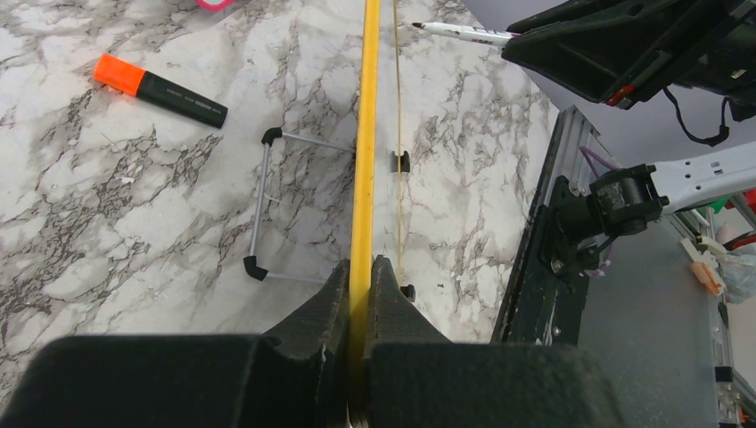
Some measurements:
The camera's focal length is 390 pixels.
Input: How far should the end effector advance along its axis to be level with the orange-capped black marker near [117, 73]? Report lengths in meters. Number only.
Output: 0.220
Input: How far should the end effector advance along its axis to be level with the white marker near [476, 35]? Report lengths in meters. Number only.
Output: 0.195
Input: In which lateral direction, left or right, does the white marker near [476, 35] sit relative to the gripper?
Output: right
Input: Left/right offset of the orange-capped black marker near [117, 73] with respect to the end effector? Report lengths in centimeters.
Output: left by 21.4
